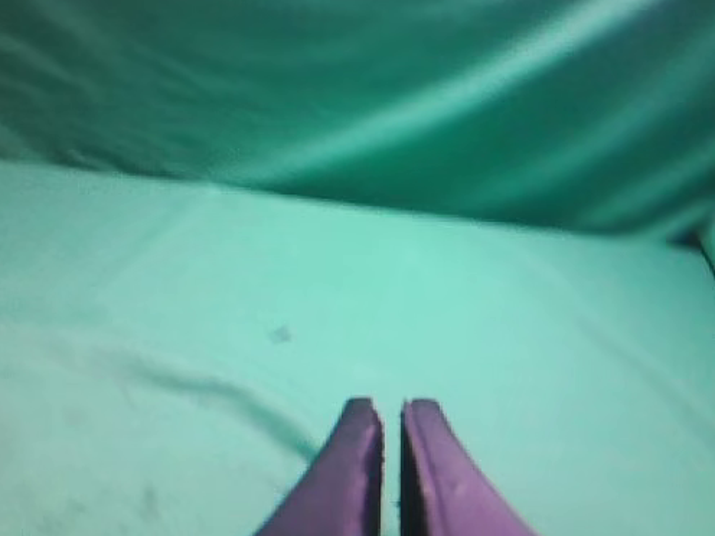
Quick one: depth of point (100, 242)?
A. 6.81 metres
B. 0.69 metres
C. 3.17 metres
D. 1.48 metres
B.

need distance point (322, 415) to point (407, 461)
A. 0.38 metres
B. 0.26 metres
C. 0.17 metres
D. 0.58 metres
A.

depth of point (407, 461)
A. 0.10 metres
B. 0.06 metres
A.

